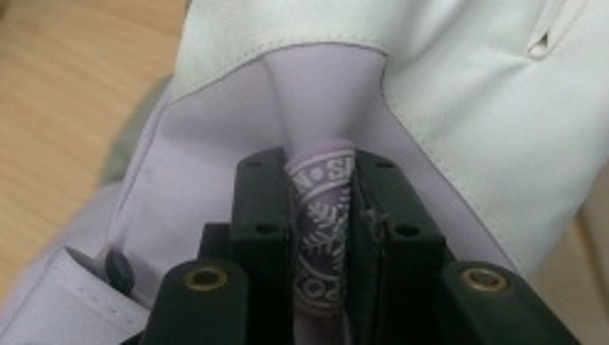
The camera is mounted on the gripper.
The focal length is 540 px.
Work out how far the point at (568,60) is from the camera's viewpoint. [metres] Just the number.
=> 0.117
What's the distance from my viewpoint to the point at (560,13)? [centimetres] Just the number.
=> 11.9
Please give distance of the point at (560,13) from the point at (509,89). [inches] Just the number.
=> 0.8
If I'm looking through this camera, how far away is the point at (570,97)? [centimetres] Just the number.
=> 11.9
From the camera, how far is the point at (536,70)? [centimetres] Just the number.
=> 11.6
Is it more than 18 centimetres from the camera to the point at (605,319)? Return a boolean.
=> true
